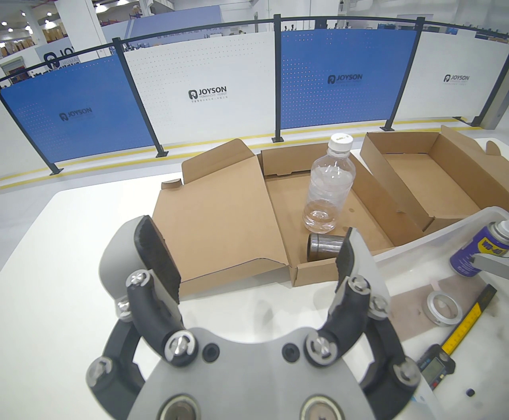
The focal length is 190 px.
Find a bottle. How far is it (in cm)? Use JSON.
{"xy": [327, 192], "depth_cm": 29.5}
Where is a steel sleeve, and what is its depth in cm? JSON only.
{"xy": [325, 246], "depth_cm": 29.6}
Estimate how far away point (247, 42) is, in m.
1.664
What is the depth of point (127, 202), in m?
0.484
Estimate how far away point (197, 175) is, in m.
0.479
